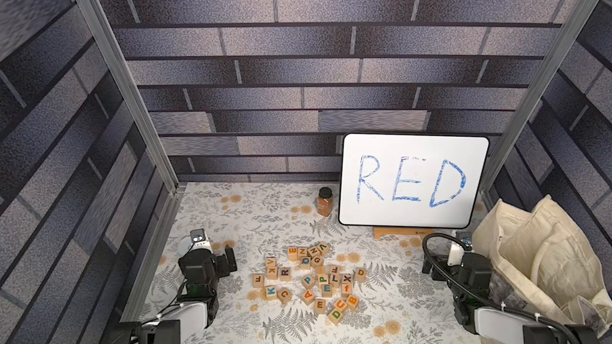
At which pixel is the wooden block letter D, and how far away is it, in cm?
(335, 316), 88.1 cm
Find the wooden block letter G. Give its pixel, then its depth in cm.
(284, 294), 91.9 cm
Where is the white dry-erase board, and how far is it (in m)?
(386, 180), 0.980 m
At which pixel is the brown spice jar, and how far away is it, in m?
(325, 199), 1.081 m
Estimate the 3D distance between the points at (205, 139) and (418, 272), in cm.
83.0
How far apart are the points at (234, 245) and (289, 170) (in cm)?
35.9
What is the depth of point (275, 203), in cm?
117.7
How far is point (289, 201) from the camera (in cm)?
118.6
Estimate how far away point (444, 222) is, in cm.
102.0
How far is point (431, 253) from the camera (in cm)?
85.1
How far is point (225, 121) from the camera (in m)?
1.072
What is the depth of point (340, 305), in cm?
89.7
